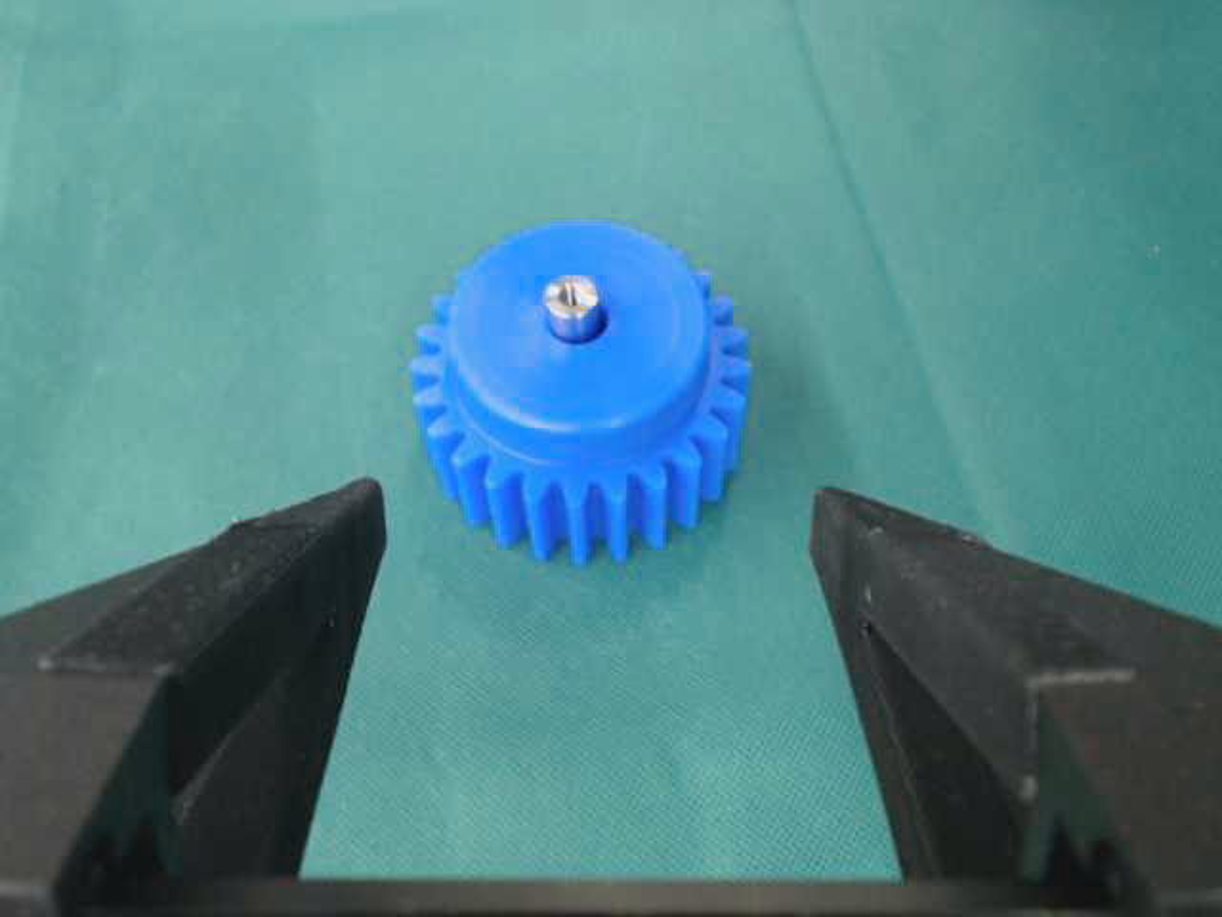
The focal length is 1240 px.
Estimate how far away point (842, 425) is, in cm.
31.4
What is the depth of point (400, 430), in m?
0.316
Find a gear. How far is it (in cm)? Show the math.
Position in the image: (583, 383)
Opposite edges: (581, 222), (581, 562)
Size in the image = 562 - 222 = 340 px
Real size ≈ 8.0 cm
Distance from the camera = focal length × real size / size in the image = 1240 × 8.0 / 340 = 29.2 cm
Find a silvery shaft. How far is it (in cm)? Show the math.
Position in the image: (569, 295)
Opposite edges: (565, 275), (585, 343)
Size in the image = √((585 - 565)² + (343 - 275)²) = 71 px
Real size ≈ 1.6 cm
Distance from the camera = focal length × real size / size in the image = 1240 × 1.6 / 71 = 27.9 cm
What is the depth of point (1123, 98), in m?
0.369
